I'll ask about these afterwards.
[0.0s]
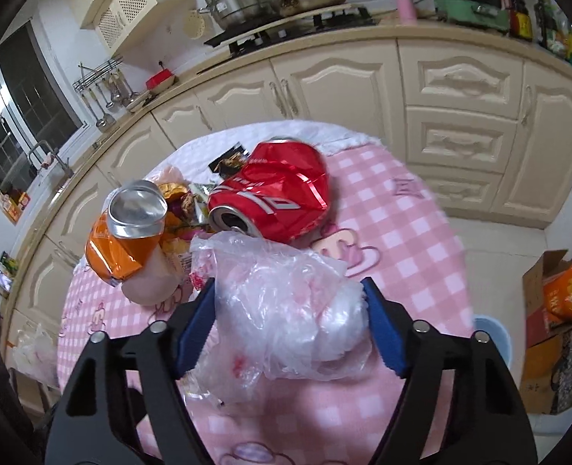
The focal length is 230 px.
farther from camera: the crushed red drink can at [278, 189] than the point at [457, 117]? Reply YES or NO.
NO
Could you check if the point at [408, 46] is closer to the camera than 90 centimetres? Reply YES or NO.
YES
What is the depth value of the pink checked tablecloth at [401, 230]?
14.7 centimetres
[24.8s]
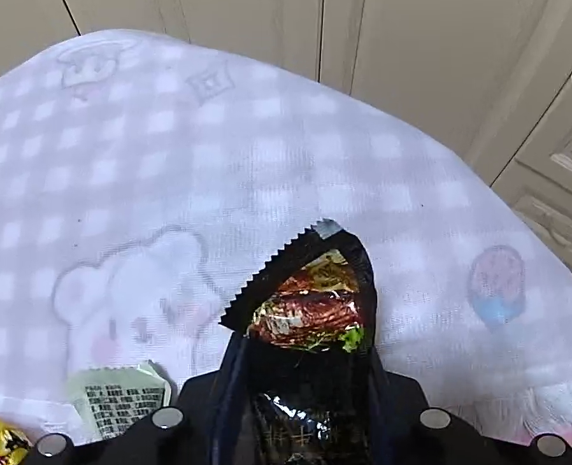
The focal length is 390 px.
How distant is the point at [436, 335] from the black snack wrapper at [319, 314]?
4.7 centimetres
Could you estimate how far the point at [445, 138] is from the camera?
69.9 centimetres
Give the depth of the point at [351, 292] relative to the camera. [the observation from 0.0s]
9.8 centimetres
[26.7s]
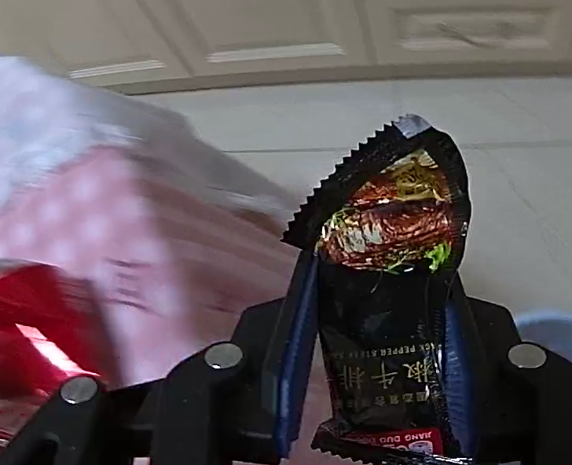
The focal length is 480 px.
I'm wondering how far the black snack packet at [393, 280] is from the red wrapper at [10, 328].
16.3 centimetres
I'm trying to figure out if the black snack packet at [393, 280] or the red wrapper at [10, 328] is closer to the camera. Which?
The black snack packet
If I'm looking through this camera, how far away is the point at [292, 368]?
8.4 centimetres
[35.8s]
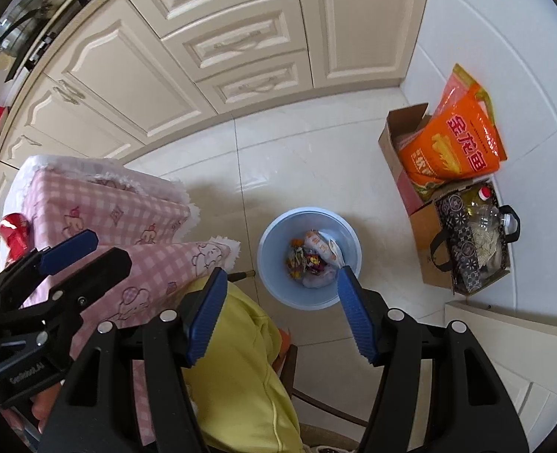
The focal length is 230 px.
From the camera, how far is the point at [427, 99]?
62.4 centimetres
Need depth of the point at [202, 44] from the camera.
48.7 centimetres
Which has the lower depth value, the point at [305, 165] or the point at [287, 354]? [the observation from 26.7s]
The point at [287, 354]
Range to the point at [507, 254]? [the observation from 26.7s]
82.5 centimetres
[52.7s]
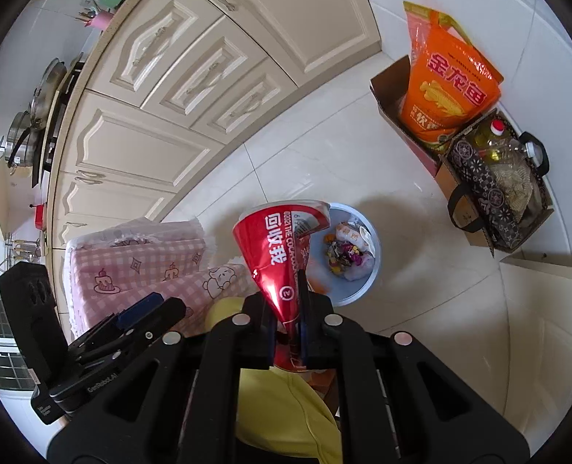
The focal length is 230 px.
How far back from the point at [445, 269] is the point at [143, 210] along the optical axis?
52.0 centimetres
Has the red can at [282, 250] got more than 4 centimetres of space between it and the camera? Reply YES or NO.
YES
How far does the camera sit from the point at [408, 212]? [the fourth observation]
71.7 centimetres
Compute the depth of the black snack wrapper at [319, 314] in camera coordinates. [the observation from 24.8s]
10.4 centimetres
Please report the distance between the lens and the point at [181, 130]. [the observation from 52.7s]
73.4 centimetres
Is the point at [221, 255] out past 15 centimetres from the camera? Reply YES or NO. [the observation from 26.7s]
YES
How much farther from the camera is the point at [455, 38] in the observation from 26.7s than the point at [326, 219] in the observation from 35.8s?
21.9 centimetres
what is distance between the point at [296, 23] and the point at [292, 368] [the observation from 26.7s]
84.8 centimetres
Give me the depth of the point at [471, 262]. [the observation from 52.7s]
53.7 centimetres
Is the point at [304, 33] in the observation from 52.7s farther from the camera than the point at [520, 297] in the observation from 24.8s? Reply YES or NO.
YES
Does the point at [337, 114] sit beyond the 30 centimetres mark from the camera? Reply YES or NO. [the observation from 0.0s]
YES
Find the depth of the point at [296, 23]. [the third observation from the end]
83.0 centimetres
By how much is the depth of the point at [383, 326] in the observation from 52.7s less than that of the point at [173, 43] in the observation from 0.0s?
40.1 centimetres
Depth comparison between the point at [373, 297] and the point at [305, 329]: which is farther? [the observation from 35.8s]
The point at [305, 329]
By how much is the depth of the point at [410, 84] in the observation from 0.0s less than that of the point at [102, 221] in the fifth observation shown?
48.1 centimetres
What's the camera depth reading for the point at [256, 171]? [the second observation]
15.2 centimetres
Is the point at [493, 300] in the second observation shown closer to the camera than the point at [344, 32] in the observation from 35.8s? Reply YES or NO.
YES
